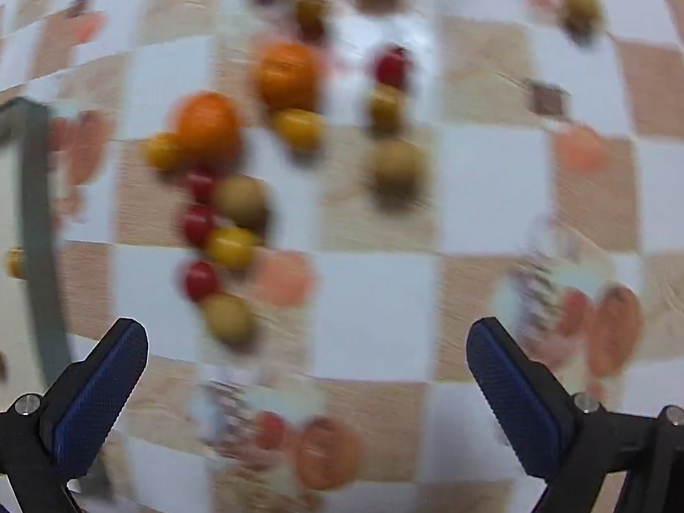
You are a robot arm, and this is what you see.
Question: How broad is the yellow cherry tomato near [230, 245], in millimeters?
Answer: 24 mm

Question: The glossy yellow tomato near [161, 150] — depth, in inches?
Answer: 7.7 in

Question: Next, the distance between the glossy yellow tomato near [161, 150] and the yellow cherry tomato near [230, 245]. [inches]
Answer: 2.6 in

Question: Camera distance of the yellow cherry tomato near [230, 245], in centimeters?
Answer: 18.3 cm

